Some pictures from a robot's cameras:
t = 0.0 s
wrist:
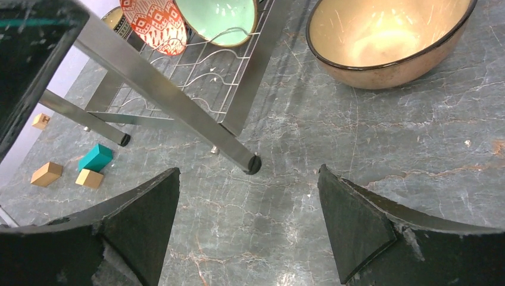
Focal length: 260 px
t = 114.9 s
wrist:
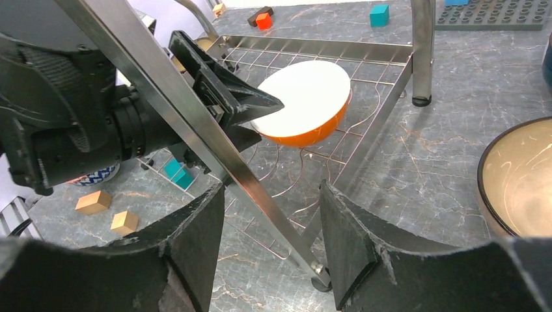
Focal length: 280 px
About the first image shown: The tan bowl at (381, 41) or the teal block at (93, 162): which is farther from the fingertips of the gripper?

the teal block

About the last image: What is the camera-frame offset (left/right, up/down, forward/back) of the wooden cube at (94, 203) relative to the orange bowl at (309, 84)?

left 34.2 cm, down 15.9 cm, forward 15.0 cm

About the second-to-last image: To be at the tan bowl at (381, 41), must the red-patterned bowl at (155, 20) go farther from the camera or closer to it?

closer

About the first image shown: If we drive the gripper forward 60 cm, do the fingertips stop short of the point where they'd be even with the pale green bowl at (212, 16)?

no

